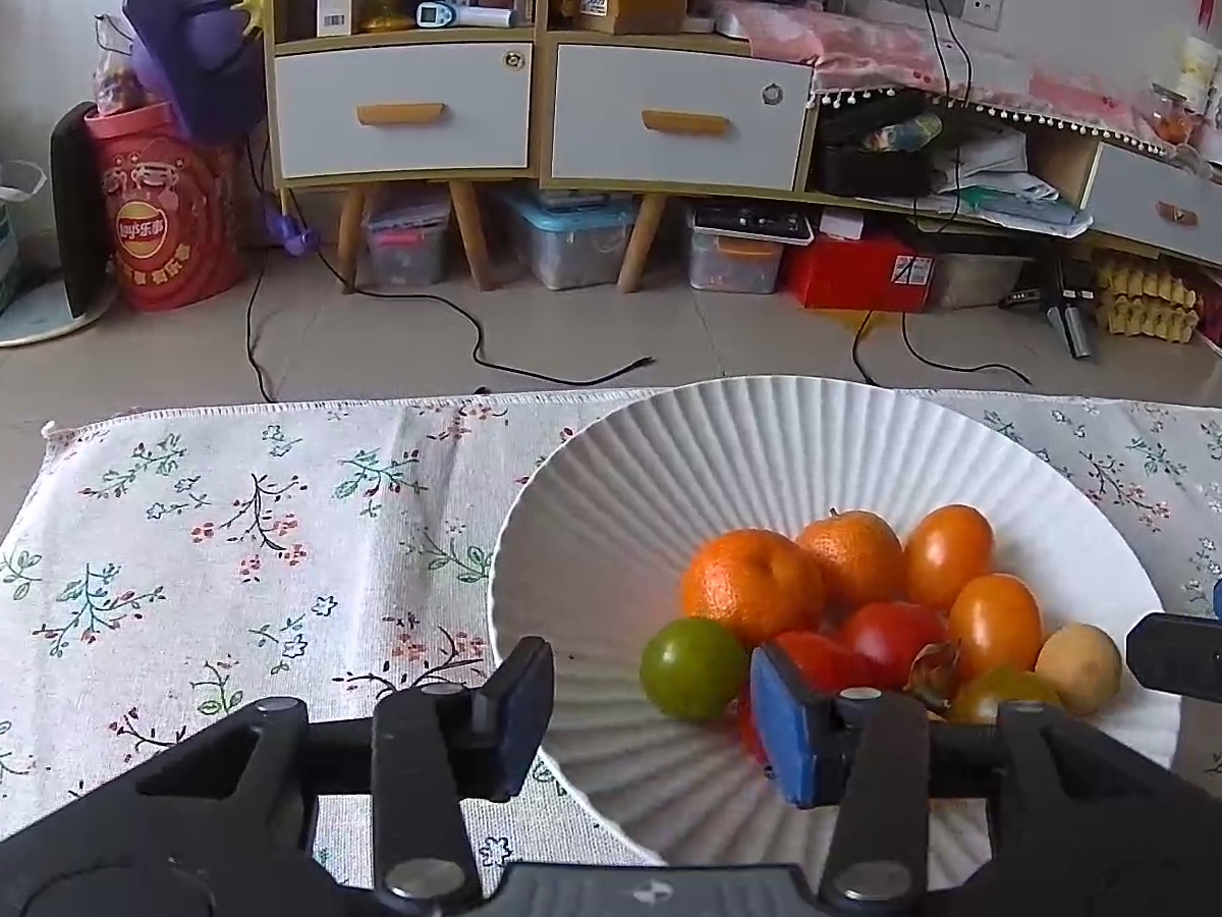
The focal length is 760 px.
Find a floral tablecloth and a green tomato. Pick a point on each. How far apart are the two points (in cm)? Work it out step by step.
Floral tablecloth: at (218, 541), depth ≈ 25.2 cm
Green tomato: at (692, 666), depth ≈ 18.2 cm
Gap in the image plane ≈ 17.4 cm
Depth gap = 25.2 - 18.2 = 7.0 cm
Straight-line distance = sqrt(gap in the image plane^2 + depth gap^2) = sqrt(17.4^2 + 7.0^2) = 18.8 cm
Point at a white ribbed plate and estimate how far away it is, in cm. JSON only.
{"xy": [777, 438], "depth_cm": 27.6}
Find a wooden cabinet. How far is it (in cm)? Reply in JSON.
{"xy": [531, 93], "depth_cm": 91.2}
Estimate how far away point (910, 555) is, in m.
0.232
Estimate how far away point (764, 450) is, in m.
0.274
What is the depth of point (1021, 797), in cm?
7.1
